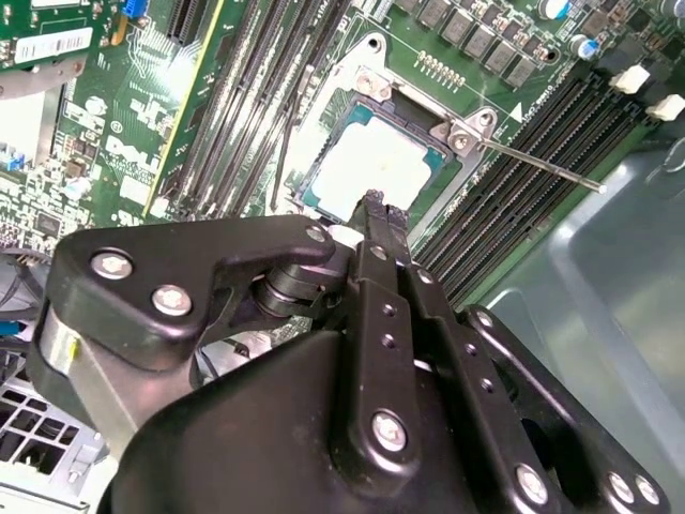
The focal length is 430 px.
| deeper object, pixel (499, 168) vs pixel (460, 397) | pixel (499, 168) |
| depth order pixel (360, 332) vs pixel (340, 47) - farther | pixel (340, 47) |
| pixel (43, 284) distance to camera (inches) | 10.0 |
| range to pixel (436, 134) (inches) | 7.2 |
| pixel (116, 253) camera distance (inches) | 2.9 |
